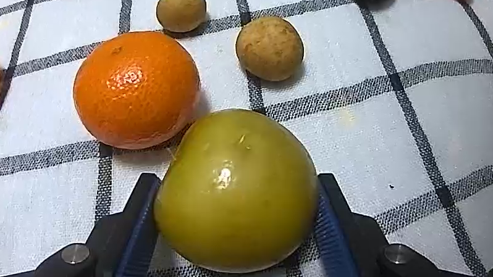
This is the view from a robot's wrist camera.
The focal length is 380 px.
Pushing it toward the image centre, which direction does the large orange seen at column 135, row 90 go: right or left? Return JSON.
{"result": "right"}
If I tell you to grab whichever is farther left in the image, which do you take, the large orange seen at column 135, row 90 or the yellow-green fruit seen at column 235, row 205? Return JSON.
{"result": "the large orange"}
